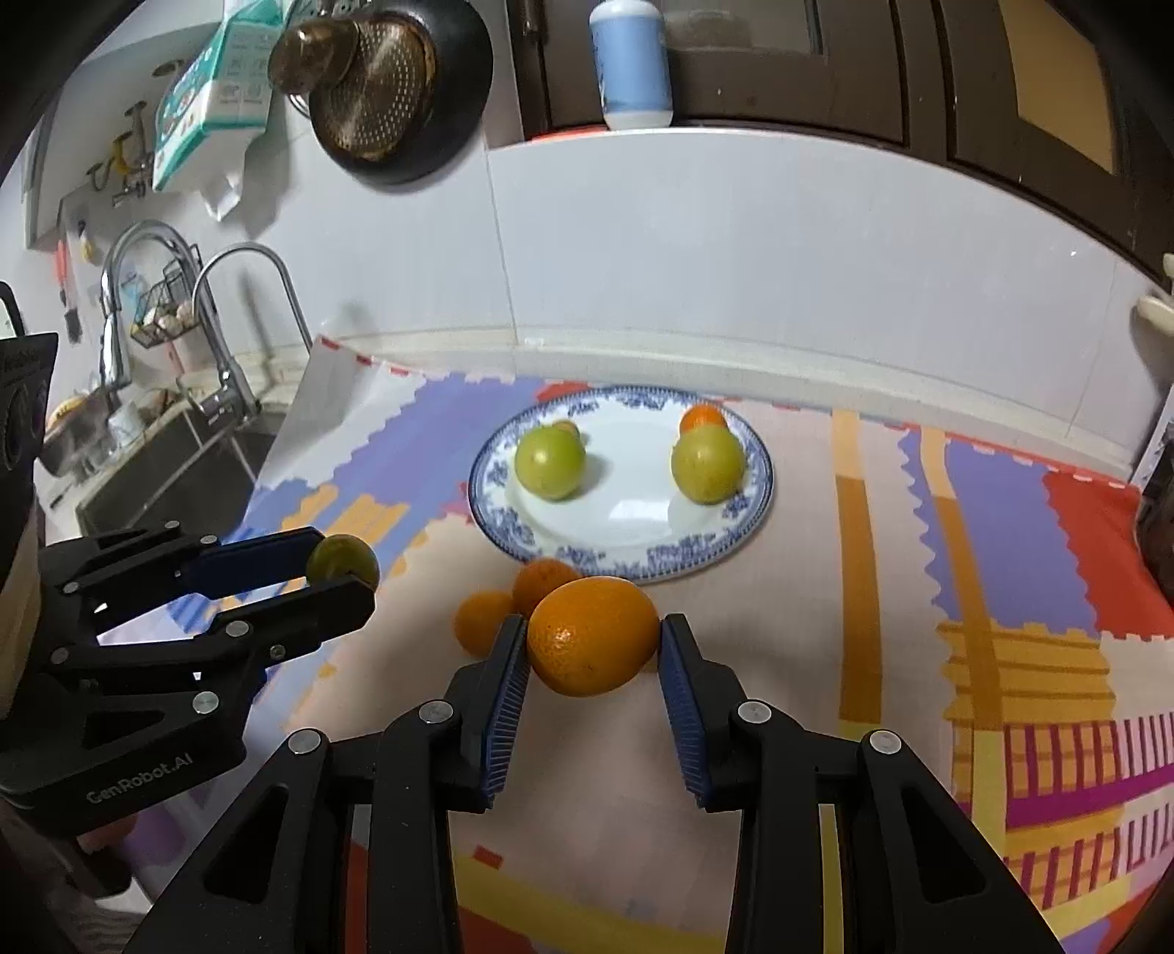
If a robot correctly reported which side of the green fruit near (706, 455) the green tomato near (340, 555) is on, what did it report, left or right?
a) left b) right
a

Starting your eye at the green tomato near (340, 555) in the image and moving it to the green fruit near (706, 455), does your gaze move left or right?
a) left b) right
b

